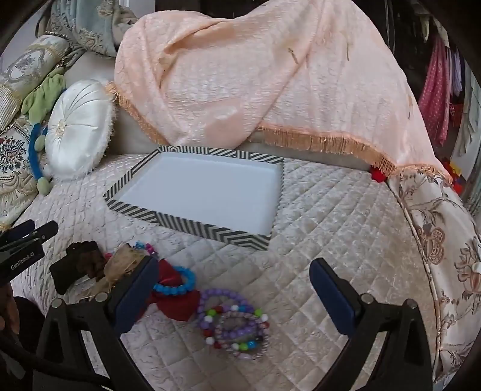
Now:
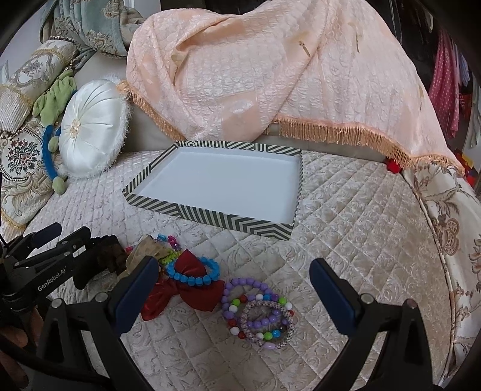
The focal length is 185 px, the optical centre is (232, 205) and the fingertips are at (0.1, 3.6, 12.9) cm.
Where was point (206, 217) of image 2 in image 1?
[183, 226]
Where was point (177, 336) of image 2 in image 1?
[154, 344]
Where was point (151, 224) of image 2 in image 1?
[131, 231]
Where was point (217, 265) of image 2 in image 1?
[193, 274]
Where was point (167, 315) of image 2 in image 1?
[144, 323]
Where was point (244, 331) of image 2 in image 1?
[219, 342]
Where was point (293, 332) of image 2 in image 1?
[269, 344]
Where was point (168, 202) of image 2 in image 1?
[147, 210]
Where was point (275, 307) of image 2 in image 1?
[251, 318]
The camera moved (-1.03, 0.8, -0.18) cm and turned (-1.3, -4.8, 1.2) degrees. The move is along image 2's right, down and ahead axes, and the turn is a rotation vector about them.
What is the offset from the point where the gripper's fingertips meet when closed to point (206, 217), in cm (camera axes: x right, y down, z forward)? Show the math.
Same point in image 1: (183, 226)
Lens distortion: small
Corrected for the turn = (183, 226) rotated by (1.3, 4.8, -1.2) degrees = (200, 222)
Disparity in x = 200 - 206 = -6 px, too small to triangulate
Depth ≈ 28.0 cm
Right of the camera = (x - centre x) × depth / focal length = (206 - 232) × 28.0 / 185 = -3.9 cm
Down from the camera = (y - centre y) × depth / focal length = (217 - 205) × 28.0 / 185 = 1.8 cm
From the fingertips = (right, down, depth) - fingertips = (-3.9, 1.8, 28.0) - (0.1, 3.6, 12.9) = (-4.0, -1.8, 15.1) cm
Would closing now pinch that exact spot? no
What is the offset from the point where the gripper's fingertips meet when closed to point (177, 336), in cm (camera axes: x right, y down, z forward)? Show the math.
Same point in image 1: (154, 344)
Lens distortion: too large to triangulate
Depth ≈ 16.5 cm
Right of the camera ≈ -6.3 cm
Down from the camera ≈ 15.0 cm
From the fingertips = (right, down, depth) - fingertips = (-6.3, 15.0, 16.5) - (0.1, 3.6, 12.9) = (-6.4, 11.4, 3.6) cm
Would closing now pinch that exact spot? no
